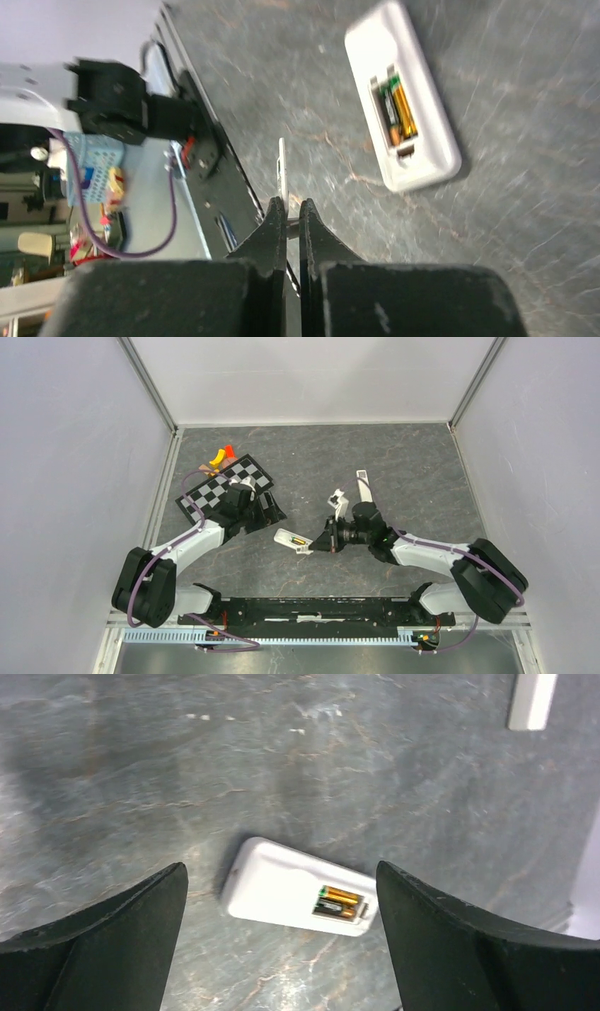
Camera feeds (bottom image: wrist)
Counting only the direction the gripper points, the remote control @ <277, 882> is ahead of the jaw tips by 2.1 centimeters.
